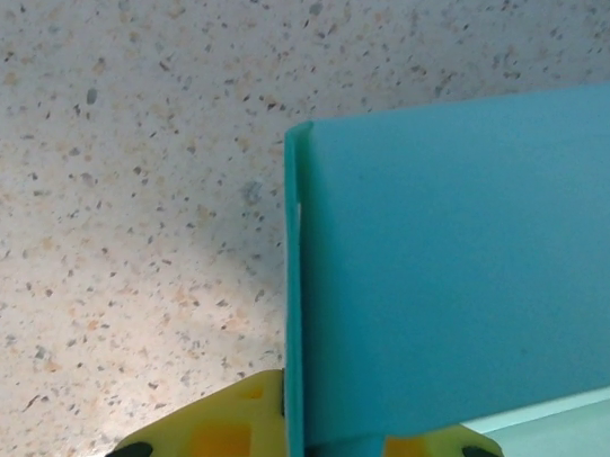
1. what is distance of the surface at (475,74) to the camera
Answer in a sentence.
It's about 6.7 inches away.
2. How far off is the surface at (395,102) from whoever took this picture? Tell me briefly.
About 6.5 inches.
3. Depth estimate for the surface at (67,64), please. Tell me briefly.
About 5.9 inches.
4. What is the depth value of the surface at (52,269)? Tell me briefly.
Approximately 5.8 inches.
